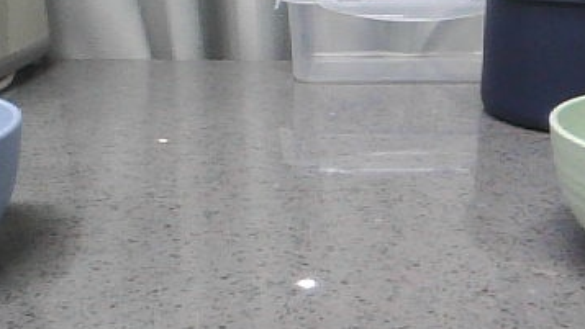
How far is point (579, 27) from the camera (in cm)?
47.7
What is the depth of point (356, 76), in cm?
64.4
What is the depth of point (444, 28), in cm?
76.8
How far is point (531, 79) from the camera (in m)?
0.503
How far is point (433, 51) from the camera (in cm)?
78.1
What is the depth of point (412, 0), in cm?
61.6
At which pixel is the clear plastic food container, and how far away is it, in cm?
(399, 27), 81.5 cm
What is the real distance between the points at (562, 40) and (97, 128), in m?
0.467
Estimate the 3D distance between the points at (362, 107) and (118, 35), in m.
0.255
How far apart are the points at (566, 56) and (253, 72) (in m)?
0.374
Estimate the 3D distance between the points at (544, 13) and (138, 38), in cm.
41.7
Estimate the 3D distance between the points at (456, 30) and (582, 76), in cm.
30.4
